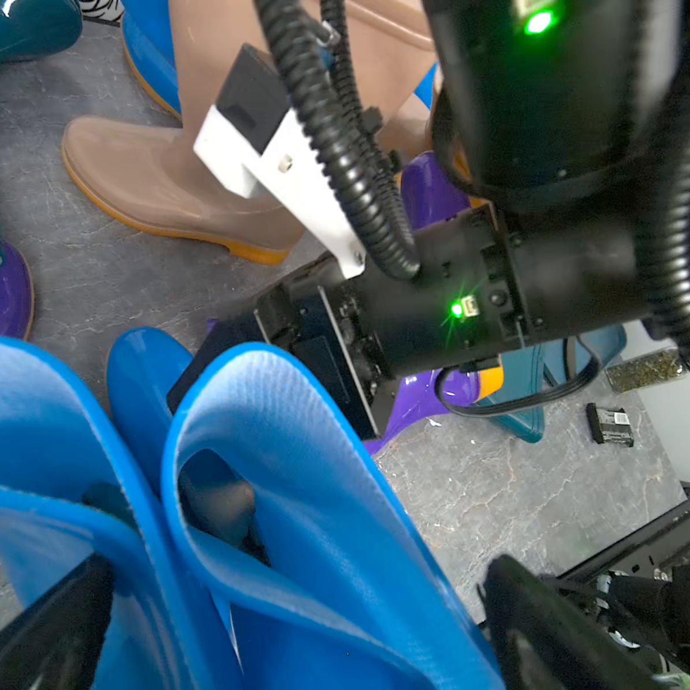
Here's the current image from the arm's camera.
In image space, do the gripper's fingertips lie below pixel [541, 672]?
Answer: no
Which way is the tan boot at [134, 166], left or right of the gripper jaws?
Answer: left
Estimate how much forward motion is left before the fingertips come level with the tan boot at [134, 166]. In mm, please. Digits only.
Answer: 329
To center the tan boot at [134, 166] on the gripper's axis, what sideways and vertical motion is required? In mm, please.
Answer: 155 left, 68 up
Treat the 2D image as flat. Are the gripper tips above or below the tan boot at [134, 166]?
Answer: below
